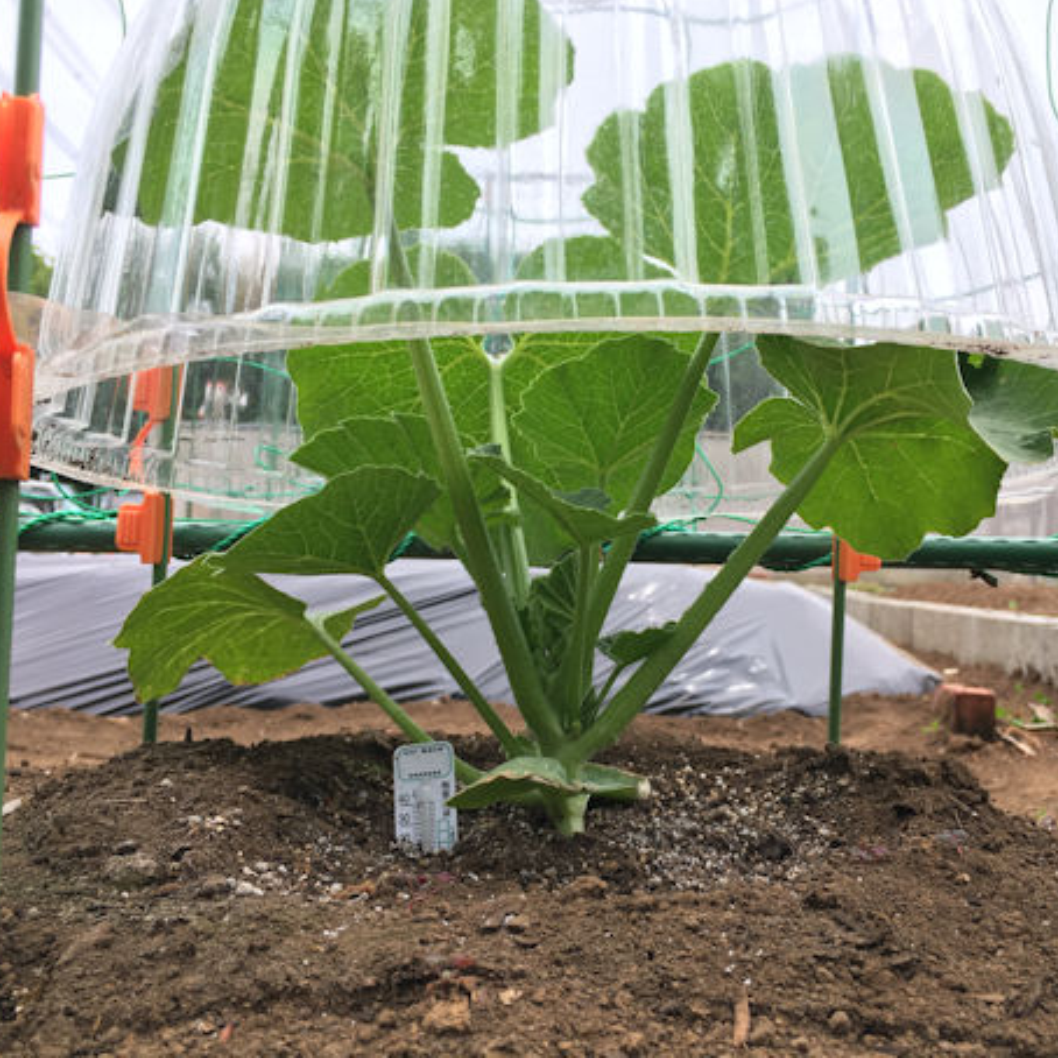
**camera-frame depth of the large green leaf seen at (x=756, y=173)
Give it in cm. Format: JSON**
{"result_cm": 49.2}

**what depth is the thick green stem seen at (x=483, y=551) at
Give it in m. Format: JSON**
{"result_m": 0.623}

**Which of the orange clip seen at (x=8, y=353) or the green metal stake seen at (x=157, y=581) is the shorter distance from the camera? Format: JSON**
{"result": "orange clip"}

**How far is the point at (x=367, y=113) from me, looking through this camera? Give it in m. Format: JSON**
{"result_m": 0.498}

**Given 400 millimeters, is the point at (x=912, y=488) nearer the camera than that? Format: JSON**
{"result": false}

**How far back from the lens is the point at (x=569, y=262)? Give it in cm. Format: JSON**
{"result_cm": 47.0}

